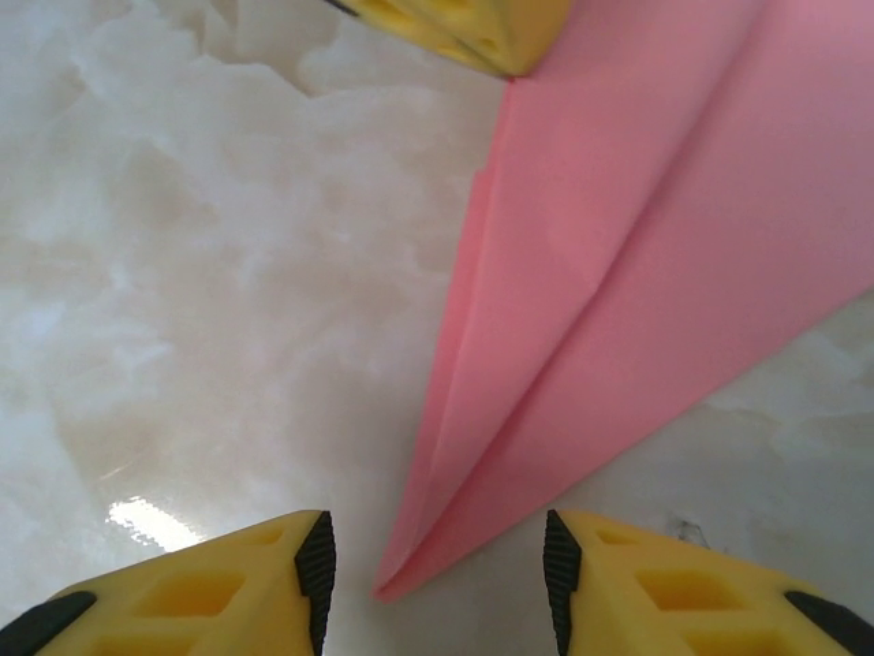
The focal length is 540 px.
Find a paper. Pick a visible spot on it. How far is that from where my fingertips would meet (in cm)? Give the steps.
Where the fingertips would meet: pixel (440, 536), depth ≈ 9.3 cm
Paper: pixel (672, 212), depth ≈ 12.5 cm
Forward = object depth − fingertip depth = 12.5 − 9.3 = 3.2 cm
Right of the fingertips ≈ 5.4 cm
Down from the fingertips ≈ -6.4 cm
Straight-line distance = √(forward² + right² + down²) = √(3.2² + 5.4² + (-6.4)²) = 9.0 cm
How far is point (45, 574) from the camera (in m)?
0.12
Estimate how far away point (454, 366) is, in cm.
12.3
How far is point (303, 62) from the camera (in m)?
0.14
